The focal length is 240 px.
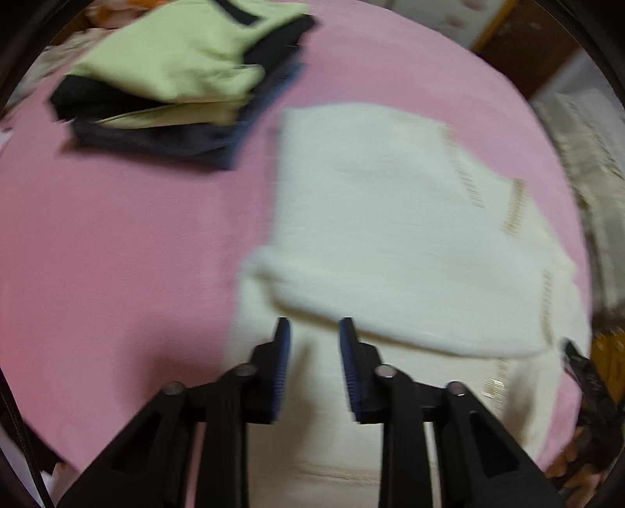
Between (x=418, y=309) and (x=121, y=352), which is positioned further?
(x=418, y=309)

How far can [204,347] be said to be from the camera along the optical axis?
166 mm

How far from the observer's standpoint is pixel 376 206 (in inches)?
8.63

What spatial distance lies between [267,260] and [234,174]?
97 mm

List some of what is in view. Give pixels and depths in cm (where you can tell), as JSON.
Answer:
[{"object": "pink bed cover", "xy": [97, 242]}, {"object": "large white knit sweater", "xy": [390, 234], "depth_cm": 21.5}]

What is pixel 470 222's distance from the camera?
256 mm

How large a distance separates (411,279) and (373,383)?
0.157 metres

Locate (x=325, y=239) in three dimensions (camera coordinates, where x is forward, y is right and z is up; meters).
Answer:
(0.198, 0.012, 0.021)

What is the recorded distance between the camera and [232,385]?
6.6cm

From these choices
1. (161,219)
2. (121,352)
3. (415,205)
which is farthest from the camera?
(415,205)

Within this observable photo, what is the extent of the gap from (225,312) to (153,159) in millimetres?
181

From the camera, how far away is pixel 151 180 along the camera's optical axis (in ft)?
0.631

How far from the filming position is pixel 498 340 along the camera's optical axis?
22.1 centimetres

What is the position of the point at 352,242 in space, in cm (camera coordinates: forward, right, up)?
(20.2, 3.5, 1.9)

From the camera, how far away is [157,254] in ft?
0.580

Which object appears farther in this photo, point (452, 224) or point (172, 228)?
point (452, 224)

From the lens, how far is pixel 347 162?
224 millimetres

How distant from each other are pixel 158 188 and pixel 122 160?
0.252 feet
